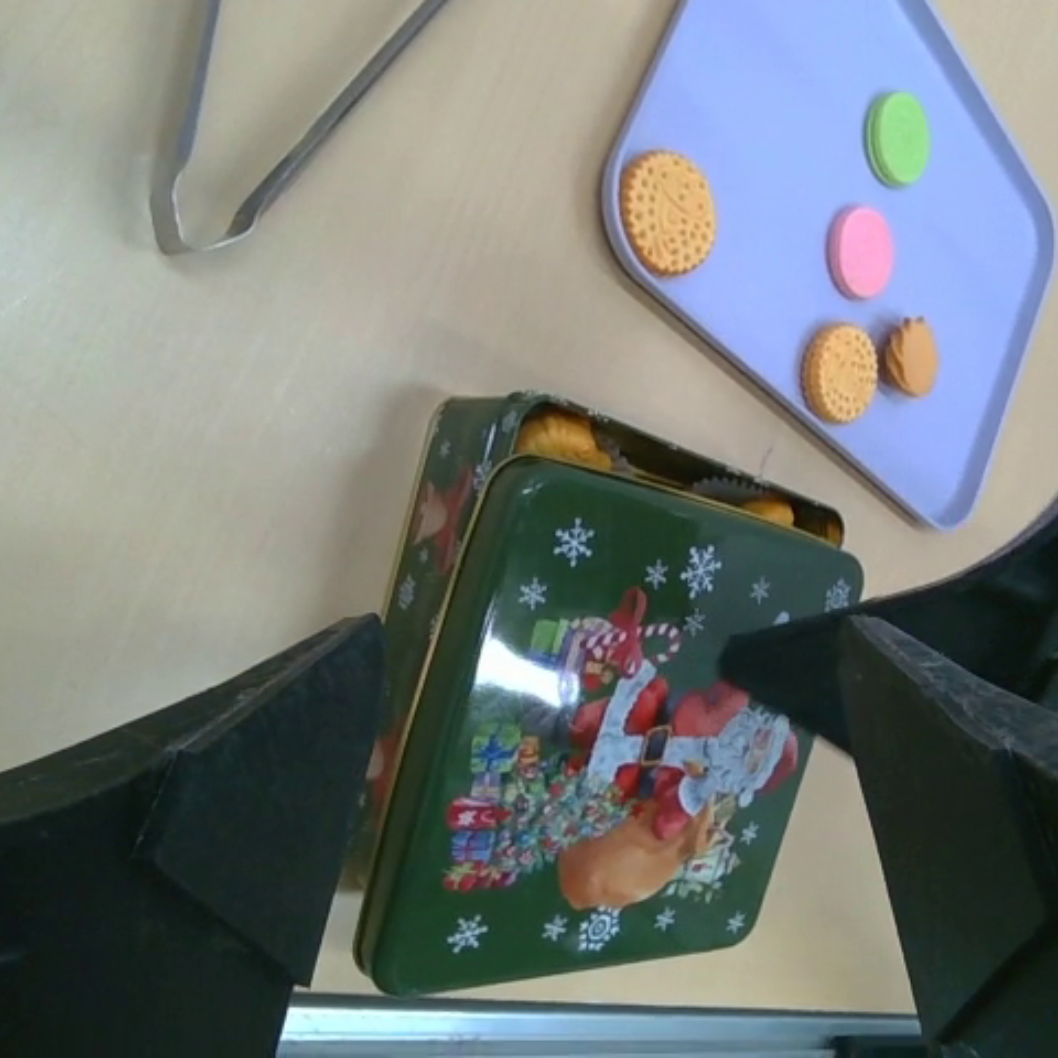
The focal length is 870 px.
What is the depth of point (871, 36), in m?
0.415
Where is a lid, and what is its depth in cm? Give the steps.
Position in the image: (591, 803)
Edges: (536, 975), (683, 497)
Size in pixels = √((683 − 536)² + (975 − 497)²) = 500 px
Actual size ≈ 16.5 cm
Distance from the camera = focal length × actual size / size in pixels = 870 × 16.5 / 500 = 28.7 cm
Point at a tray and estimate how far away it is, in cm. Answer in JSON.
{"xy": [759, 89], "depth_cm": 37.1}
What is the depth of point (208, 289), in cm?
24.8
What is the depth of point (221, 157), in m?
0.246
